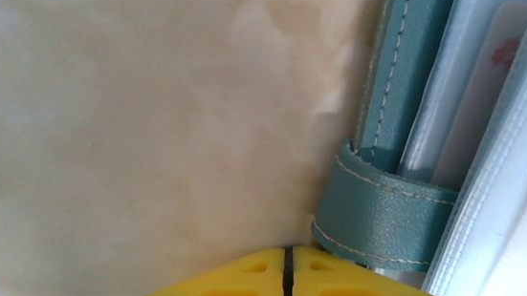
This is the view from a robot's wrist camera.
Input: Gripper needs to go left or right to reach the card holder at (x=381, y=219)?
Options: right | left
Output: right
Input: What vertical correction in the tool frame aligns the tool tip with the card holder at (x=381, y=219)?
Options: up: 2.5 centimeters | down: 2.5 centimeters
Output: up: 2.5 centimeters
